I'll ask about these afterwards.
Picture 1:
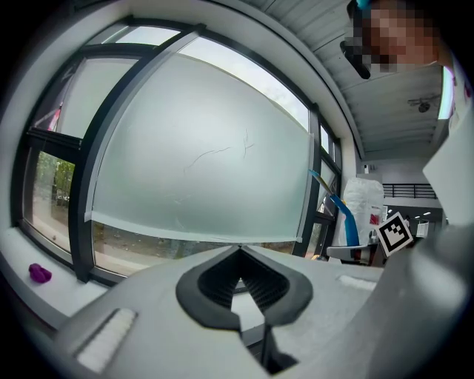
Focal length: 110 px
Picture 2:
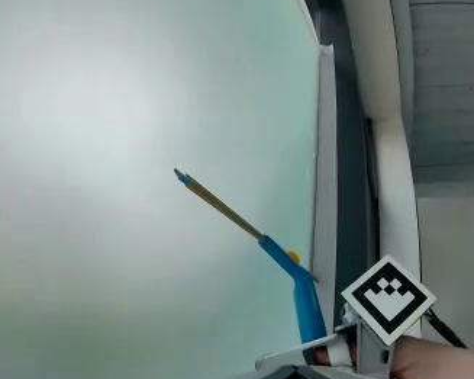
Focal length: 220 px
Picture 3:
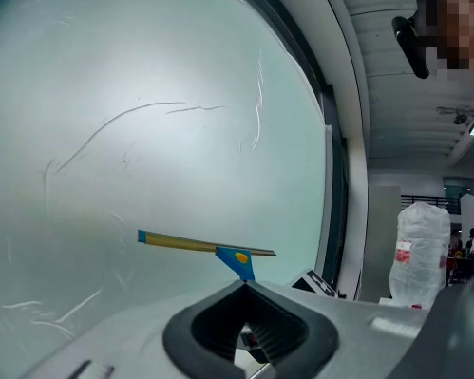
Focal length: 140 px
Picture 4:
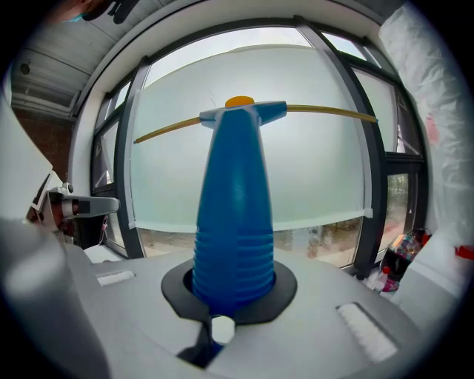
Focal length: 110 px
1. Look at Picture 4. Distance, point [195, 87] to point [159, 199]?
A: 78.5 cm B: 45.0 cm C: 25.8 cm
A
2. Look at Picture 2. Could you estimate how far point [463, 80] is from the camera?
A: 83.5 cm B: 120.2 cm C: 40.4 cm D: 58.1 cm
B
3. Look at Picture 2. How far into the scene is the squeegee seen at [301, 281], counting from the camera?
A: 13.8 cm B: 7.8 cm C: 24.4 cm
C
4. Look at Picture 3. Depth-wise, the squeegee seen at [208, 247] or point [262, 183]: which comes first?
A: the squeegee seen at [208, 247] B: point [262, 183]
A
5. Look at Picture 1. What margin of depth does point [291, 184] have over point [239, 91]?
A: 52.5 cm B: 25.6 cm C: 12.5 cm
B
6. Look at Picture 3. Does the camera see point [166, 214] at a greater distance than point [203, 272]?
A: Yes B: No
B
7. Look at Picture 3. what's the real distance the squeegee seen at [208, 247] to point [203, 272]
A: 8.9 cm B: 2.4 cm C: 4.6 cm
C
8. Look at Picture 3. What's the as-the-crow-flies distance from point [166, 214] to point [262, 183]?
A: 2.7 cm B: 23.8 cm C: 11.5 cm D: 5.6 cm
B
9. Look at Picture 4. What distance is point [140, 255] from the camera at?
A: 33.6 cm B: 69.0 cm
B
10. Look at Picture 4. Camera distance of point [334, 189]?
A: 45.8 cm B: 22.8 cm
A
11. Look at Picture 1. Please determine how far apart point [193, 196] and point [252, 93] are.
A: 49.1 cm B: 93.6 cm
B
